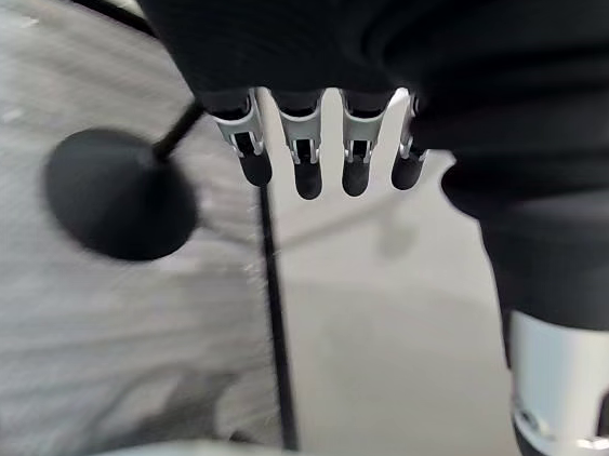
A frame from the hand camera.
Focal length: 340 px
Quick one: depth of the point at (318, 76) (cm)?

Measured from the camera, the point at (318, 76) is 7.4 centimetres away.

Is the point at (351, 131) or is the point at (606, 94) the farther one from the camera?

Between the point at (351, 131) and the point at (606, 94), the one lying at greater depth is the point at (351, 131).

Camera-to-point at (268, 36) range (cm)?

The camera is separated from the point at (268, 36) by 6.5 centimetres.

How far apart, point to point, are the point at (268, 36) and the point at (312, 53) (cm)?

The point at (268, 36) and the point at (312, 53) sit about 0.9 centimetres from each other.

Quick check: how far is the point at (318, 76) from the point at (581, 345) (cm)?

Between the point at (318, 76) and the point at (581, 345), the distance is 7.6 centimetres.

